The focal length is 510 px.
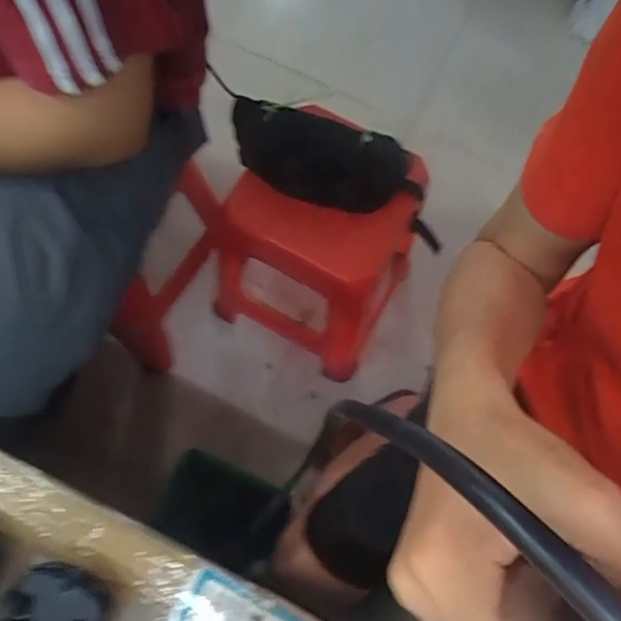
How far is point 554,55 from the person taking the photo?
154.0 centimetres

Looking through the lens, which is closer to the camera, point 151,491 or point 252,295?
point 151,491

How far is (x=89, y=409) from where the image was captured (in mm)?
1004

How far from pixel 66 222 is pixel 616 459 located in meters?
0.536

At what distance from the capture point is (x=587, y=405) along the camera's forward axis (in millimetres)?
440

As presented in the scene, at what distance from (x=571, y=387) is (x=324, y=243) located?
0.405 m

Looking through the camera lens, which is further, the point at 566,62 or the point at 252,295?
the point at 566,62

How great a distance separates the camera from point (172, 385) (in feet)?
3.556

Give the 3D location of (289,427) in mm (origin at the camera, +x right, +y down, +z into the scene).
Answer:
(-47, 263, 1135)

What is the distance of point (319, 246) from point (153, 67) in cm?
38.5

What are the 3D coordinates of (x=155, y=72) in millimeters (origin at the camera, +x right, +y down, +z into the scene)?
(-128, -197, 417)

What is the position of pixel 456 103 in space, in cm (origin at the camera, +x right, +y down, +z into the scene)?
(42.4, -60.0, 146.4)

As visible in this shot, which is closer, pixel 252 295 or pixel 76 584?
pixel 76 584

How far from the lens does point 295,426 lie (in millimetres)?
1136

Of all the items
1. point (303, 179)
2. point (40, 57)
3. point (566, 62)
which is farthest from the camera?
point (566, 62)

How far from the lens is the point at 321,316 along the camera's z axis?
1.135 metres

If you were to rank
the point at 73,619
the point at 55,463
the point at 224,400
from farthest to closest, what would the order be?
the point at 224,400 > the point at 55,463 > the point at 73,619

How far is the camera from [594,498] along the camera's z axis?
0.178 m

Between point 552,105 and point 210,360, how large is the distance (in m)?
1.333

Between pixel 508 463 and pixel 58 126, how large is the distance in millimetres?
433

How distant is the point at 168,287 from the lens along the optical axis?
38.40 inches

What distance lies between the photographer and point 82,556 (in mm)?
347

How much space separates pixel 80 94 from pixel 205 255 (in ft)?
1.999
